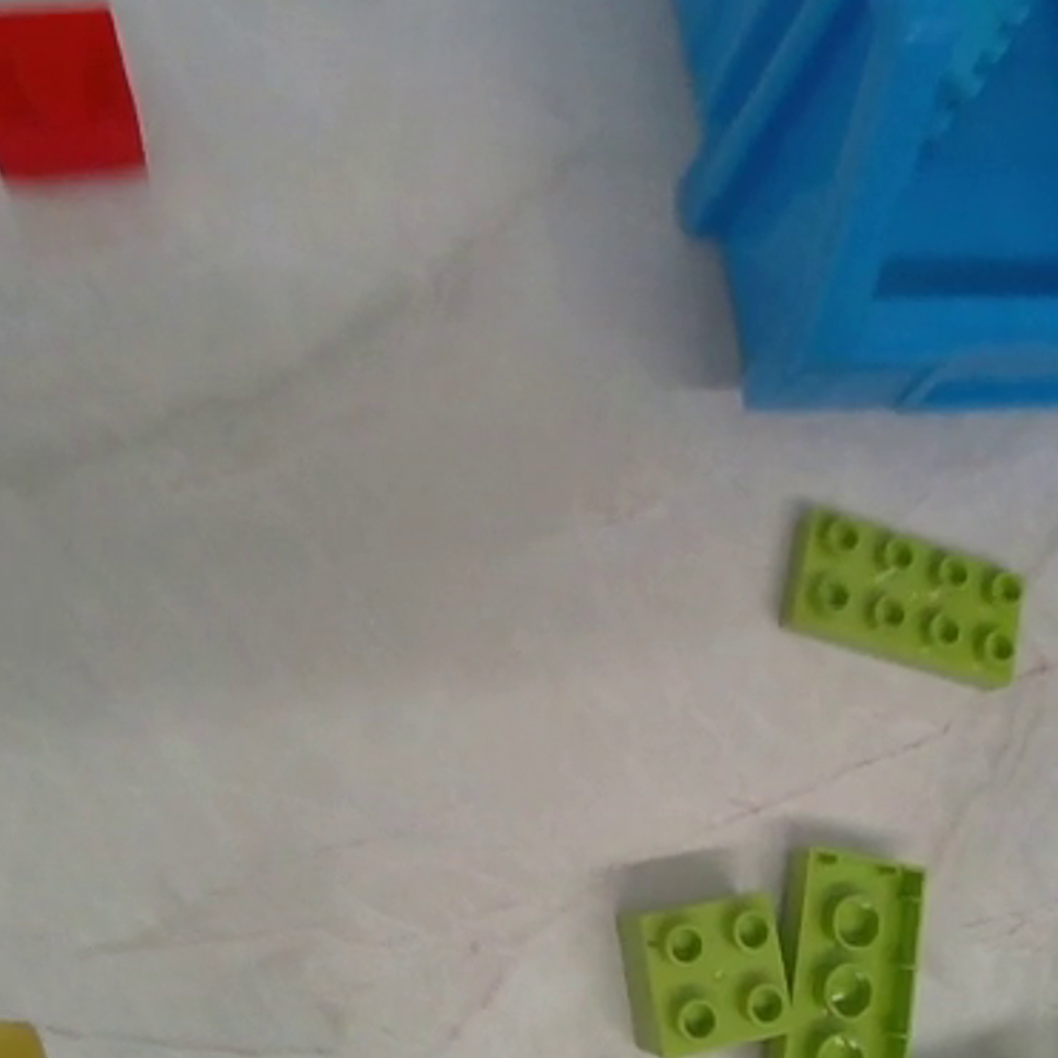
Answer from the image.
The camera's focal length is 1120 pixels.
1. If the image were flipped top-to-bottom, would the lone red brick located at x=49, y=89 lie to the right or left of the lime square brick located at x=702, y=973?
Left.
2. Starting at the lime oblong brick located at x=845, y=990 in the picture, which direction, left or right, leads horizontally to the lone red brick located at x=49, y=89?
Left.
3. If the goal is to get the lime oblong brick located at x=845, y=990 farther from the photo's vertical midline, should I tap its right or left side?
Left.
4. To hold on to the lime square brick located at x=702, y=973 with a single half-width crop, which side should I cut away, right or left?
Left.
